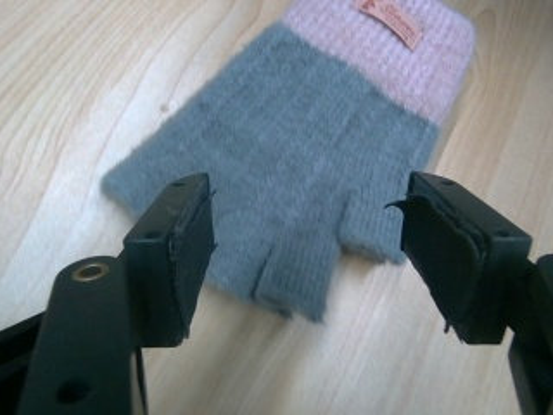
Question: how far away is the spot at pixel (287, 370) from the camera in this shot
A rough figure will do.
Answer: Roughly 14 cm.

Question: Give the depth of the glove at (306, 147) relative to the camera. A rough figure will do.
Answer: About 17 cm from the camera.

Question: what is distance of the spot at pixel (469, 204) to the camera
A rough figure will do.
Answer: It's about 8 cm away.

Question: Would the spot at pixel (324, 275) be farther from the viewpoint than the spot at pixel (505, 215)?
Answer: no

Question: Tell me if the spot at pixel (375, 120) is farther away than the spot at pixel (208, 280).
Answer: yes

